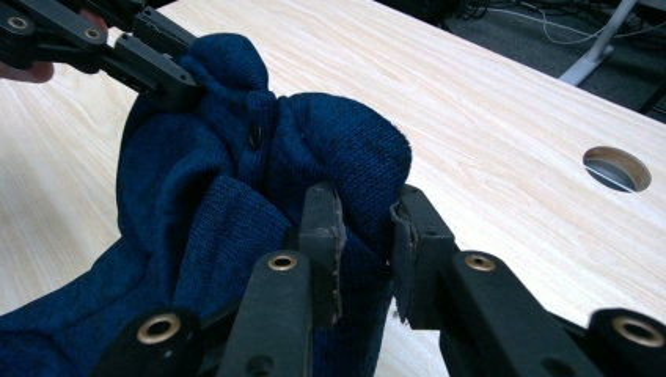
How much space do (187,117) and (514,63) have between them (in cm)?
36.1

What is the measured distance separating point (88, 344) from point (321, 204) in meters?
0.20

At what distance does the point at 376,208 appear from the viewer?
8.8cm

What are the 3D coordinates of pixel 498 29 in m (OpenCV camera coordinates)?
(0.784, -0.751, 1.600)

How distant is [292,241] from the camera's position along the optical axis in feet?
0.26

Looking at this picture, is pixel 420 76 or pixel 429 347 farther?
pixel 420 76

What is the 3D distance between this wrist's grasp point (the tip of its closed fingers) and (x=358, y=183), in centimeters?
2.6

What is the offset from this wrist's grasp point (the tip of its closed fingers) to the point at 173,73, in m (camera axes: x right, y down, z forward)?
(-0.079, -0.057, 0.037)

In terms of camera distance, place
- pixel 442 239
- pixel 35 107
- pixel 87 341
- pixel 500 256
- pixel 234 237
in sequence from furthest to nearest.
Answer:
pixel 35 107 > pixel 500 256 > pixel 87 341 > pixel 234 237 > pixel 442 239

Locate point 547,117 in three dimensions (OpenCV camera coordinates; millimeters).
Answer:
(205, -68, 324)

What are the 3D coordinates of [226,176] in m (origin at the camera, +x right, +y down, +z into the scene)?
(-0.032, -0.003, 0.104)

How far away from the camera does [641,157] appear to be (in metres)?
0.29

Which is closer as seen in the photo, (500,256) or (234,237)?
(234,237)

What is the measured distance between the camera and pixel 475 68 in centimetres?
37.1

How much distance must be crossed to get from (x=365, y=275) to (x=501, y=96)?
0.33 metres

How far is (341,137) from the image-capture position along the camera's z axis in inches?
3.50

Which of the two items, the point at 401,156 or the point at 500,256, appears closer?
the point at 401,156

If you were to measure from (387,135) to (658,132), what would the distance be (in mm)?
362

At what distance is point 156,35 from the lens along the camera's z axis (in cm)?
16.0

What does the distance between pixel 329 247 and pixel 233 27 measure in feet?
1.43

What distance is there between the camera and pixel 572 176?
282 millimetres

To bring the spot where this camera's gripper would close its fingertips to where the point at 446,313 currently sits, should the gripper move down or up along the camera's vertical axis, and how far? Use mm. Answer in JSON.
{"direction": "down", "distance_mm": 19}

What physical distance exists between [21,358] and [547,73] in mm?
1707

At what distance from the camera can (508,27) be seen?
5.256ft

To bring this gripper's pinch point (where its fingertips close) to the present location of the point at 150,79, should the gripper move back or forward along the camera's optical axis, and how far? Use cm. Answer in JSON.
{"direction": "forward", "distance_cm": 3.8}

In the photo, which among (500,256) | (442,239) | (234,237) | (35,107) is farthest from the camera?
(35,107)

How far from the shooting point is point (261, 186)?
112 millimetres
